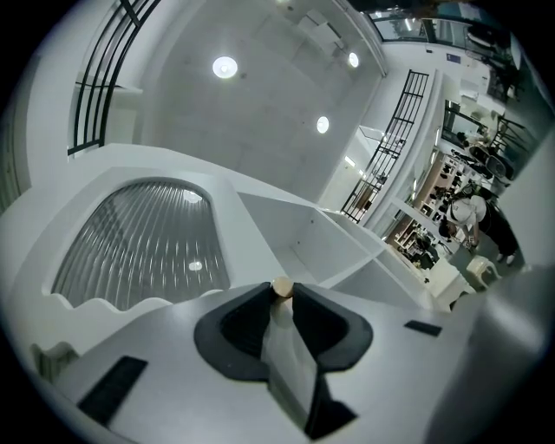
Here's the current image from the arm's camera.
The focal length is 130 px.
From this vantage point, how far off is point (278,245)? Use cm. 61.6 cm.
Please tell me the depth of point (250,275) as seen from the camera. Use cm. 12.8 cm.
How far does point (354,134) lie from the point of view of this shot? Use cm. 463.0 cm.
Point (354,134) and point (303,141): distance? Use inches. 94.4 in.
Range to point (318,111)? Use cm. 396.0 cm.
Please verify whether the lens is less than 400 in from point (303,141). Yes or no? Yes.
